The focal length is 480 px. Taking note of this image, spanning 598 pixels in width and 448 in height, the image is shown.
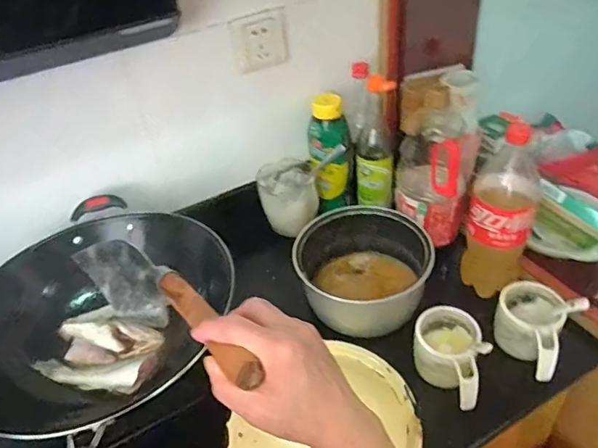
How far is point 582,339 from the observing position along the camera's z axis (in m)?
0.670

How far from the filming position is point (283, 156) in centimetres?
90.4

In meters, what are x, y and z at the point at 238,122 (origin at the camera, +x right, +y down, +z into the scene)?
(-0.104, -0.175, 0.818)

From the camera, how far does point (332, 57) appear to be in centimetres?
83.1

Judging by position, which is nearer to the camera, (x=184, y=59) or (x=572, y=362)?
(x=572, y=362)

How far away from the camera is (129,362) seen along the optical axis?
62.0 centimetres

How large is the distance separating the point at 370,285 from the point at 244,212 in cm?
36.8

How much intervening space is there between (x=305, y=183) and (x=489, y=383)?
45.0cm

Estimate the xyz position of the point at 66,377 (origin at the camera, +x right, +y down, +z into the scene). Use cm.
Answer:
(-30.7, 20.2, 62.9)

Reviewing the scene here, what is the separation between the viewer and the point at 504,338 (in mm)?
679

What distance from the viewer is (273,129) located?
2.802 ft

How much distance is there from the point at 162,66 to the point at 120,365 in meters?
0.454

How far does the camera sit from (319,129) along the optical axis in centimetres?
83.9

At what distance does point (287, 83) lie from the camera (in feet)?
2.681

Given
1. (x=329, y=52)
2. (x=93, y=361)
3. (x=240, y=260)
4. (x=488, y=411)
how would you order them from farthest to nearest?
1. (x=240, y=260)
2. (x=329, y=52)
3. (x=488, y=411)
4. (x=93, y=361)

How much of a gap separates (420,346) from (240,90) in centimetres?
49.1

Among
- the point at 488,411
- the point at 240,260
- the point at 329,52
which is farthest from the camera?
the point at 240,260

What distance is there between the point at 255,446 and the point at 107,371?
21.4 cm

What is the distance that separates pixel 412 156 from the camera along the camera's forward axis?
30.01 inches

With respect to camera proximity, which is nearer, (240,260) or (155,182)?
(155,182)

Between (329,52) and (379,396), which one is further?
(329,52)

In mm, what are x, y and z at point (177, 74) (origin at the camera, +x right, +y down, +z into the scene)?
(-195, -240, 764)

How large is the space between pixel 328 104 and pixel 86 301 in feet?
1.619
